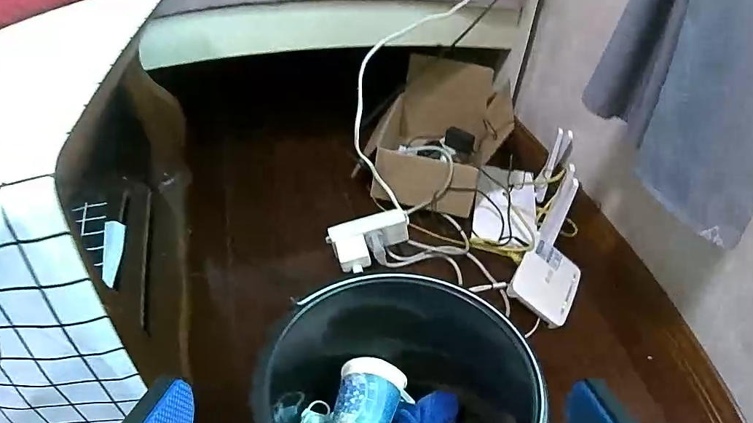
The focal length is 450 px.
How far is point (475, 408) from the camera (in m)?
0.462
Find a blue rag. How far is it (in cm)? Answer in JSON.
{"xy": [432, 415], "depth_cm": 42.1}
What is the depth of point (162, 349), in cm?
50.6
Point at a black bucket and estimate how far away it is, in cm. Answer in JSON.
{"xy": [301, 331], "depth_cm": 39.6}
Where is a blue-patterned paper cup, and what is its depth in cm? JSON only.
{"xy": [367, 408], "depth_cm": 41.1}
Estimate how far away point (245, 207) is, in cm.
83.0
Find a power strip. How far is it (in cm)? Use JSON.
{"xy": [371, 233], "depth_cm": 73.3}
